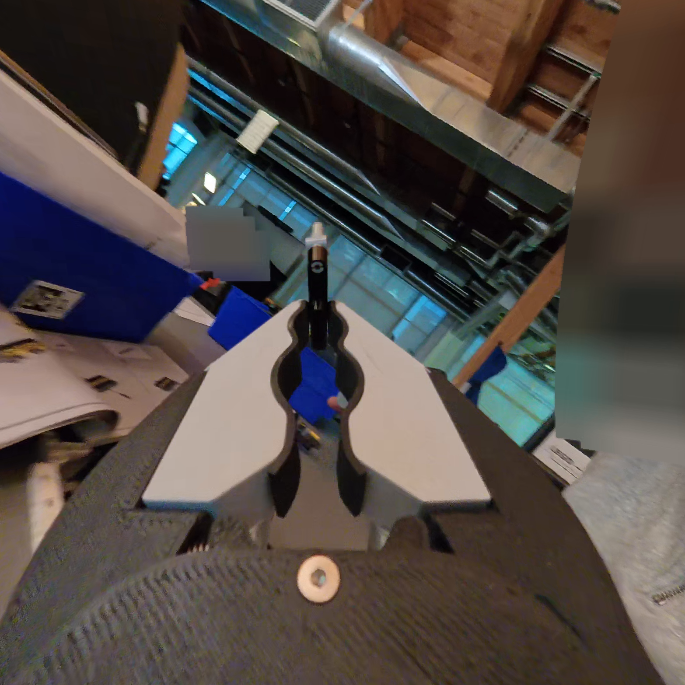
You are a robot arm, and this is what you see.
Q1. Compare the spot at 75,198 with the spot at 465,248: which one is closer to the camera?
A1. The spot at 75,198

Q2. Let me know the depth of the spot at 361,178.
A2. 4.97 m

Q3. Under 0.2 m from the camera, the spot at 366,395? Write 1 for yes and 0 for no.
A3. 1

